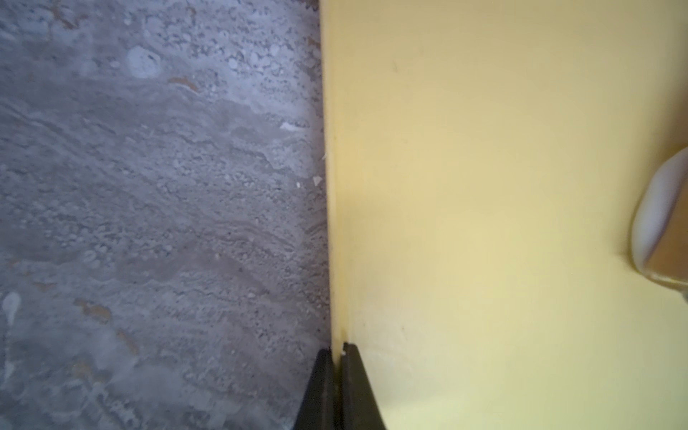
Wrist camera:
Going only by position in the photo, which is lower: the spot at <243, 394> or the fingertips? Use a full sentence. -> In the photo, the spot at <243, 394> appears lower than the fingertips.
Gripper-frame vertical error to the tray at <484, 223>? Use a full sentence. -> In the wrist view, the vertical jog that puts the tool tip in line with the tray at <484, 223> is 1.7 inches up.
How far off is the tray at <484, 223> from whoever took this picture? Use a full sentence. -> From the viewpoint of this photo, the tray at <484, 223> is 3.8 inches away.
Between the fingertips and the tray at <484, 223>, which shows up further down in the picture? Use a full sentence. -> In the picture, the fingertips appear further down.
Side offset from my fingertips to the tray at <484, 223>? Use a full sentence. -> Measured sideways from the fingers, the position of the tray at <484, 223> is 2.3 inches to the right.
